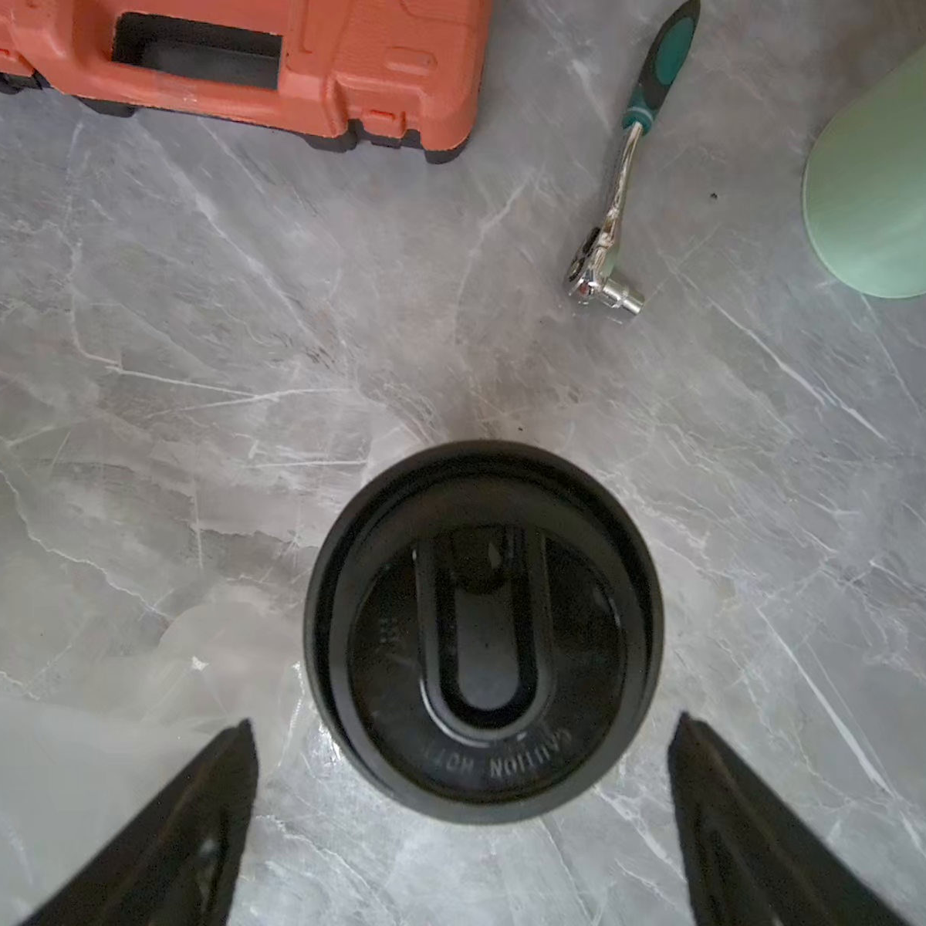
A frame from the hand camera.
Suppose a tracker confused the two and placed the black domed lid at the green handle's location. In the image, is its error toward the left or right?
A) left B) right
B)

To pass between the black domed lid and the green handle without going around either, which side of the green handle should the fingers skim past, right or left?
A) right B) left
B)

